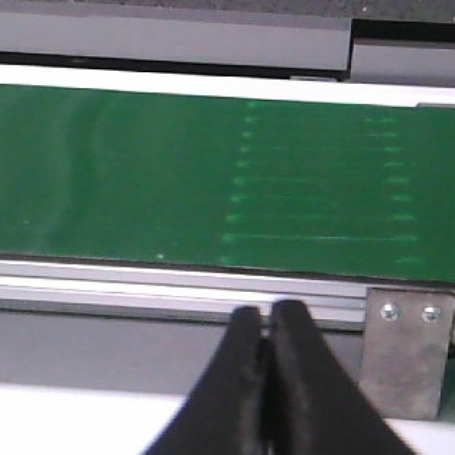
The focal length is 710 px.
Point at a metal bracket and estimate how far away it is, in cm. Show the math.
Position in the image: (408, 324)
Edges: (362, 348), (447, 356)
Size in pixels = √((447 − 362)² + (356 − 348)²) = 85 px
True size ≈ 3.3 cm
Depth = focal length × true size ÷ size in pixels = 710 × 3.3 ÷ 85 = 27.6 cm
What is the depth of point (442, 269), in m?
0.278
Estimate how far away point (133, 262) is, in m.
0.279
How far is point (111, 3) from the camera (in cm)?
56.2
